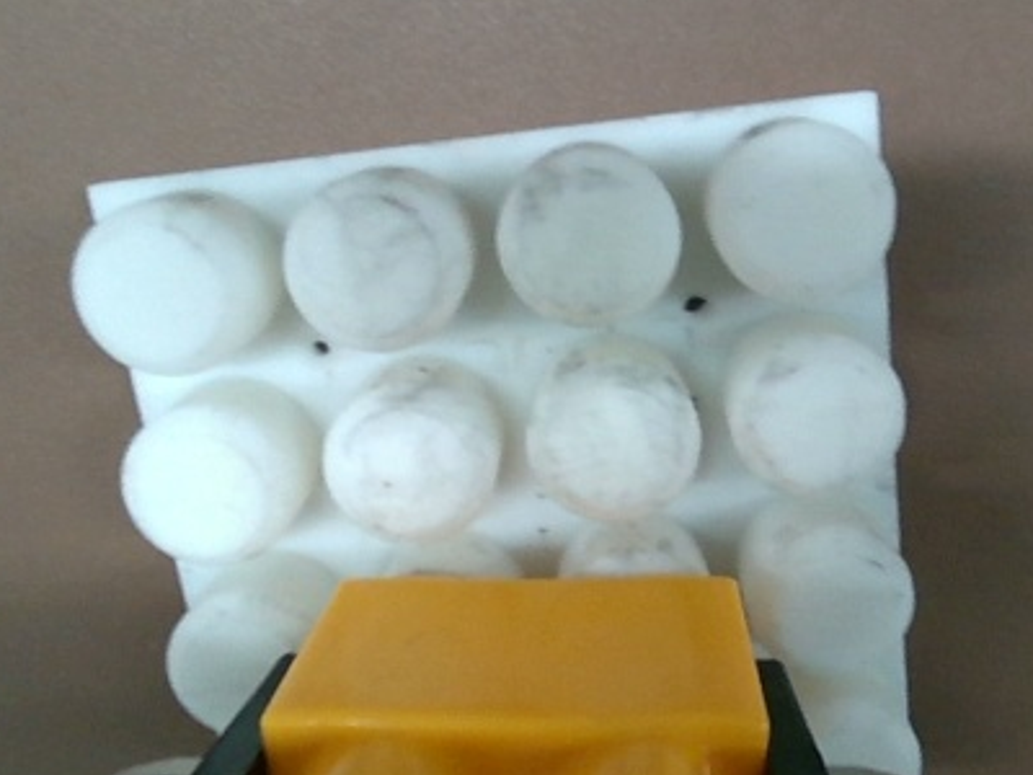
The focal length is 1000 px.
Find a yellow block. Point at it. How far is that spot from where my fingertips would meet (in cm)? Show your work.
Where the fingertips would meet: pixel (531, 702), depth ≈ 16.4 cm
Yellow block: pixel (502, 753), depth ≈ 12.0 cm
Ahead = object depth - fingertip depth = 12.0 - 16.4 = -4.4 cm
Right of the fingertips ≈ -0.1 cm
Down from the fingertips ≈ -1.1 cm
Straight-line distance = √(ahead² + right² + down²) = √((-4.4)² + (-0.1)² + (-1.1)²) = 4.5 cm
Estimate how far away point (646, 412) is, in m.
0.15
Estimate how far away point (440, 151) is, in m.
0.17
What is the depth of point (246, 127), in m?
0.17
